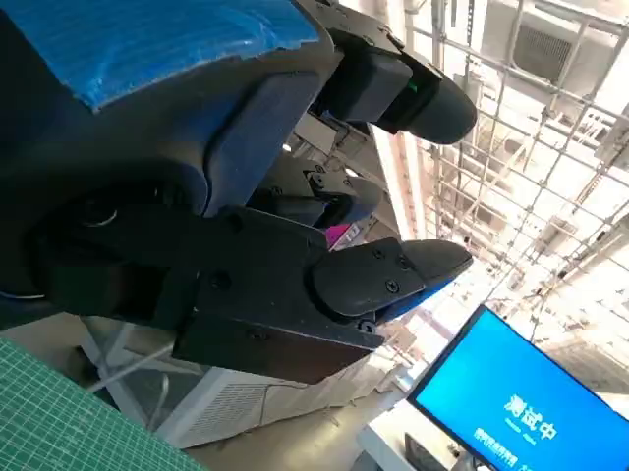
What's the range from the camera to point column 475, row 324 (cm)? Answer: 108.7 cm
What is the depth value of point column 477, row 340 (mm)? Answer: 1076 mm
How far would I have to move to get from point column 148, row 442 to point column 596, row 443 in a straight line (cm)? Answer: 113.8 cm
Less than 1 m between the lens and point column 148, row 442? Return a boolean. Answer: True
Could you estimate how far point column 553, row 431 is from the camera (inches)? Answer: 39.9 in
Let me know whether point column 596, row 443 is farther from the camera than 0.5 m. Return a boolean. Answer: True
